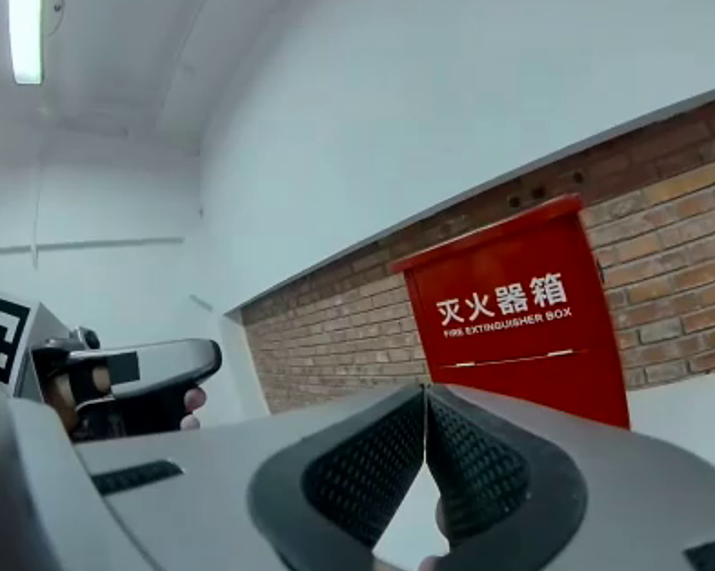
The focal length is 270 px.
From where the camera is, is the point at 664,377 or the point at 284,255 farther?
the point at 284,255

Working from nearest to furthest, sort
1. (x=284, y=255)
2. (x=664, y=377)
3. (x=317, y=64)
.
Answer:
(x=664, y=377) < (x=317, y=64) < (x=284, y=255)

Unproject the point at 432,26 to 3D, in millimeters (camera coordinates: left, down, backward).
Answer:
(-190, -828, -629)

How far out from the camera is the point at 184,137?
2.29 meters

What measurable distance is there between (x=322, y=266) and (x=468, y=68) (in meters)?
0.99

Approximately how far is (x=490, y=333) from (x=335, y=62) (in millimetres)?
1208

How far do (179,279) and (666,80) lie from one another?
9.638 ft

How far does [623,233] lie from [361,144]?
2.945 ft

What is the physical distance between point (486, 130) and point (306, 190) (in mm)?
833

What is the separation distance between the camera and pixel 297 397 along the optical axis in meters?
1.88

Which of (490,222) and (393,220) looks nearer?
(490,222)

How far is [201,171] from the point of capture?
2.40m

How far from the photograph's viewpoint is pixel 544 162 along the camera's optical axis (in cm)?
53.7

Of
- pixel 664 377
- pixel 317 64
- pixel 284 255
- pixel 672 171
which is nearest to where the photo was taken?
pixel 672 171

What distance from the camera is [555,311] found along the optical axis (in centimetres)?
32.7

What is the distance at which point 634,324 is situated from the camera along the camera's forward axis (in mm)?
501

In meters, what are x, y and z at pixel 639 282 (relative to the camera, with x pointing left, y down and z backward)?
(-0.707, 0.023, -0.474)

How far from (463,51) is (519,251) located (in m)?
0.68

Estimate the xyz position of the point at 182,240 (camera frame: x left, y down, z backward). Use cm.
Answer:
(151.3, -33.2, -228.8)

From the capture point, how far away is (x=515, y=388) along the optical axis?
1.294 feet

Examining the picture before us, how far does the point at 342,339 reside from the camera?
1385 mm

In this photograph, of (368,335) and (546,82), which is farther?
(368,335)

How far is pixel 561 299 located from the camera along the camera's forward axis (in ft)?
1.04
